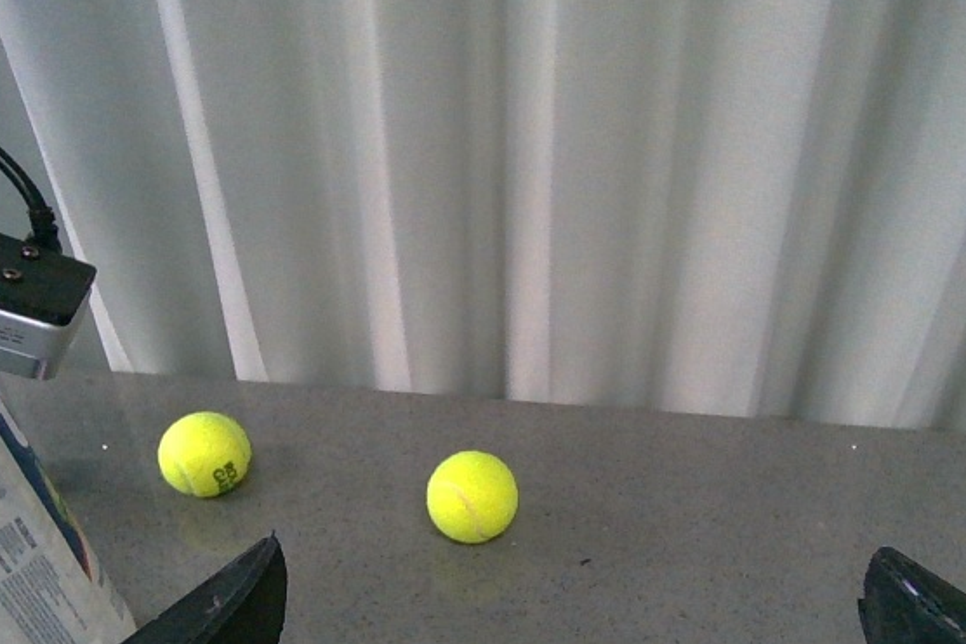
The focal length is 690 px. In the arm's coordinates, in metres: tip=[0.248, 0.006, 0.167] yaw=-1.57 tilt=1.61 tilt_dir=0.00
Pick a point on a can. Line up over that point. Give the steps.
Can: pixel (19, 592)
Going straight down, the gripper lands: below the image
Error right in the image ≈ -0.234 m
Error up in the image ≈ 0.158 m
Image right, in the arm's axes = (cos(yaw), sin(yaw)) = (cos(-1.57), sin(-1.57)) = (0.001, -1.000)
Image up, in the arm's axes = (-sin(yaw), cos(yaw)) = (1.000, 0.001)
Move = error right × image right + error up × image up = -0.234 × (0.001, -1.000) + 0.158 × (1.000, 0.001) = (0.158, 0.234) m
Goal = tip + move = (0.248, 0.006) + (0.158, 0.234) = (0.406, 0.240) m
Distance to move = √(0.158² + 0.234²) = 0.282 m
Lined up already (within 0.02 m)? 0.282 ≥ 0.02, so no
